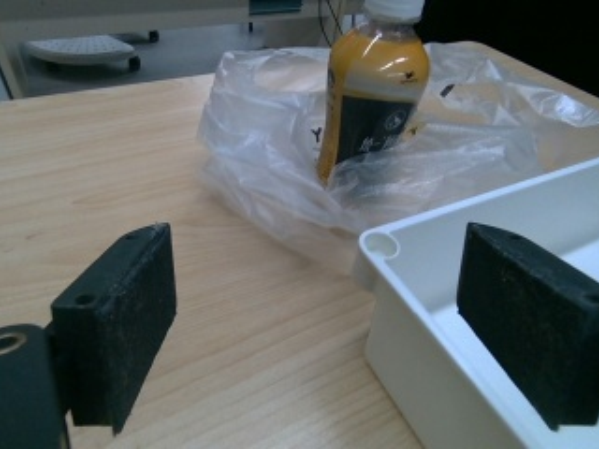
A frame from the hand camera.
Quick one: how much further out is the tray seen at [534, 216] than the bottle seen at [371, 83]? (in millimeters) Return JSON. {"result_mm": 42}
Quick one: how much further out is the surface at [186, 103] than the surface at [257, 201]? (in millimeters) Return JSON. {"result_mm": 171}
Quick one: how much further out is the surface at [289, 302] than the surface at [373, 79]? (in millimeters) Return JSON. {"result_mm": 38}
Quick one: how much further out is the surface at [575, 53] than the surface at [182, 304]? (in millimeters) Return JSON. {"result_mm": 1028}
